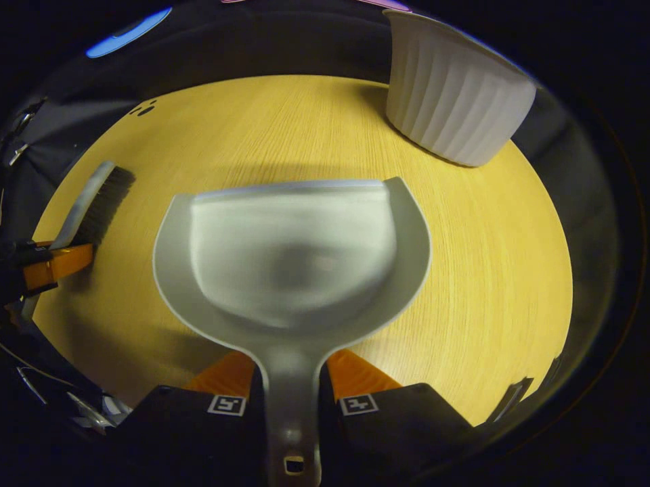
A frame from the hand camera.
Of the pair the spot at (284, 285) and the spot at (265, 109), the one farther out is the spot at (265, 109).
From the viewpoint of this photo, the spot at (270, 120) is 213 mm away.
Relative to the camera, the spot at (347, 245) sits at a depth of 176 mm.
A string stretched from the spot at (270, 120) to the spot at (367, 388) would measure 290 mm.
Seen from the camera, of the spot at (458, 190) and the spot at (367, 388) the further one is the spot at (458, 190).
